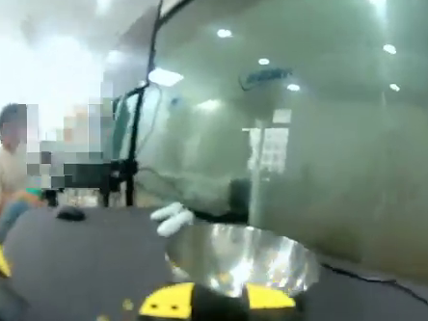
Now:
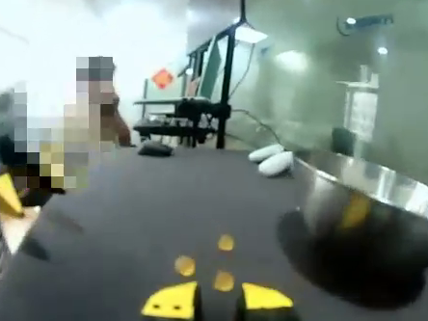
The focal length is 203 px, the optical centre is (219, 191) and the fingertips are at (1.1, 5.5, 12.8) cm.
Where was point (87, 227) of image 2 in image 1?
[27, 297]
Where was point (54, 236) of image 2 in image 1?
[6, 304]
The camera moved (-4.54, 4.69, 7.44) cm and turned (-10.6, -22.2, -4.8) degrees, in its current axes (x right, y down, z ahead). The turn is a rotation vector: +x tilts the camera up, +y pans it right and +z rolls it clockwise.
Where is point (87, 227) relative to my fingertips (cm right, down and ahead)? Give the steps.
In image 1: (27, 297)
Lens distortion: too large to triangulate
Depth: about 18.6 cm
Right of the camera: about -14.5 cm
Down from the camera: about 4.0 cm
Offset = (right, down, depth) - fingertips = (-14.5, 4.0, 18.6) - (1.1, 5.5, 12.8) = (-15.6, -1.5, 5.8) cm
Would the fingertips close on that exact spot? no
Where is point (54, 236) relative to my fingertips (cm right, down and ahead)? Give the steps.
In image 1: (6, 304)
Lens distortion: too large to triangulate
Depth: about 15.8 cm
Right of the camera: about -17.4 cm
Down from the camera: about 4.8 cm
Offset = (right, down, depth) - fingertips = (-17.4, 4.8, 15.8) - (1.1, 5.5, 12.8) = (-18.5, -0.7, 3.0) cm
Would the fingertips close on that exact spot? no
